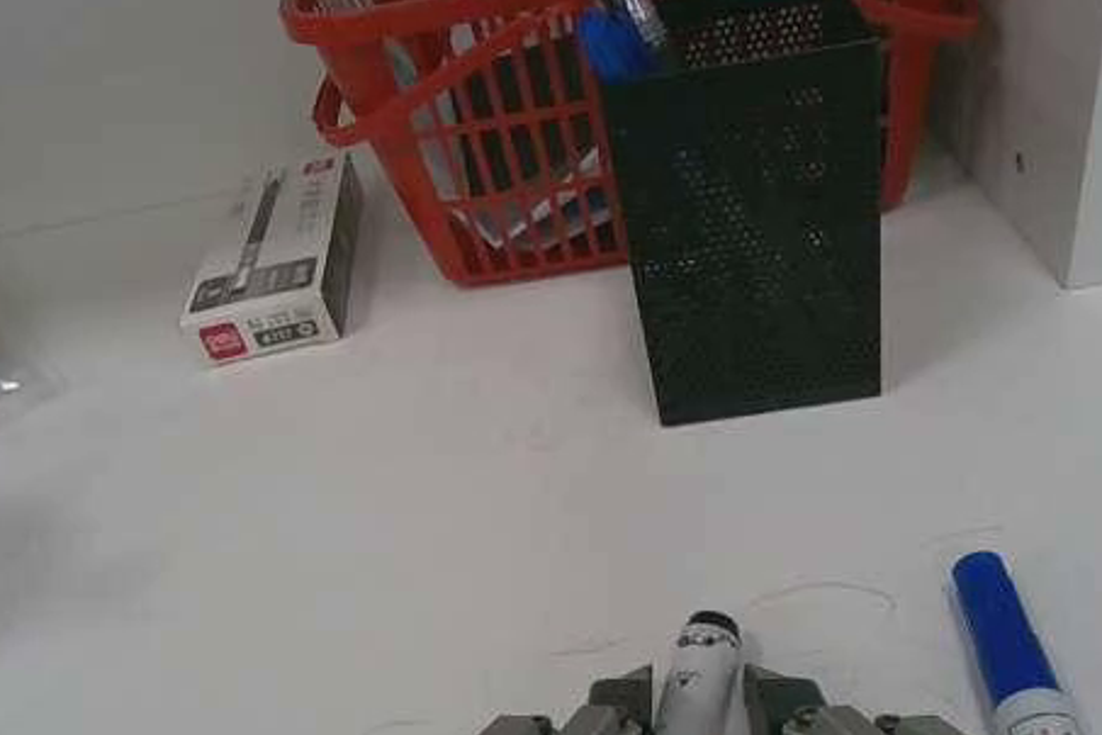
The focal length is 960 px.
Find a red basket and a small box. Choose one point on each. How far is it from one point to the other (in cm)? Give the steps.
Red basket: at (436, 6), depth ≈ 30.0 cm
Small box: at (268, 293), depth ≈ 36.9 cm
Difference across the image ≈ 11.2 cm
Depth difference = 36.9 - 30.0 = 6.9 cm
Straight-line distance = √(difference across the image² + depth difference²) = √(11.2² + 6.9²) = 13.2 cm
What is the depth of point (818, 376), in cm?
29.6
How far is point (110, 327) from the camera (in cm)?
41.9
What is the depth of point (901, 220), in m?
0.383
